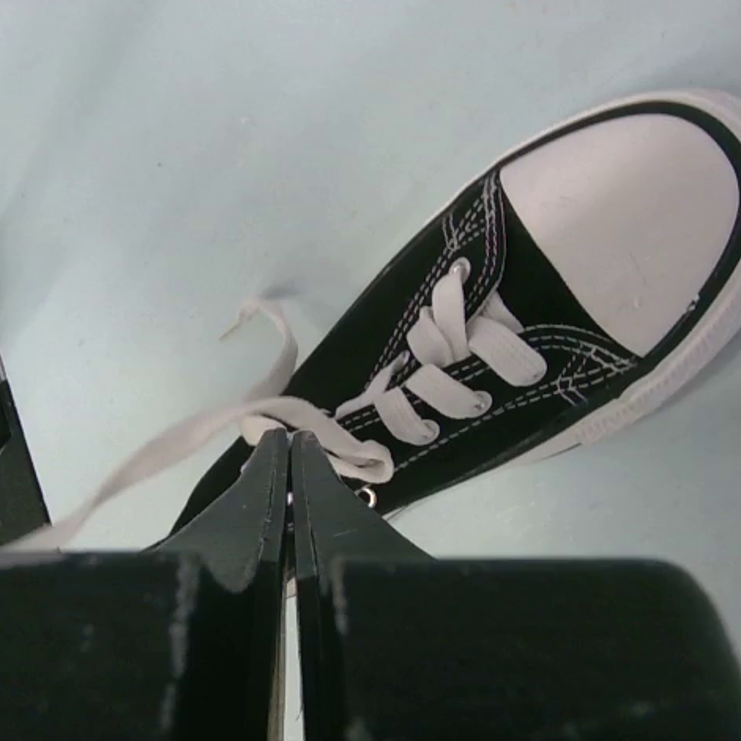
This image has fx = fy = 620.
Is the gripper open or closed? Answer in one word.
Closed
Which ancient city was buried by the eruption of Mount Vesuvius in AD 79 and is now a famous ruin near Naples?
Pompeii
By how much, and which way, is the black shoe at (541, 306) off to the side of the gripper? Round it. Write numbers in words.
right three inches
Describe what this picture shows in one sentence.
A black canvas sneaker with a white toe cap and loose white laces lies on a pale surface, with dark gripper fingers over its laces.
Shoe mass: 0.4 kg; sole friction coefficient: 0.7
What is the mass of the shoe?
The shoe has a mass of 0.4 kg.
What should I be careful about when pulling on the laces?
Pull gently and avoid snagging them.
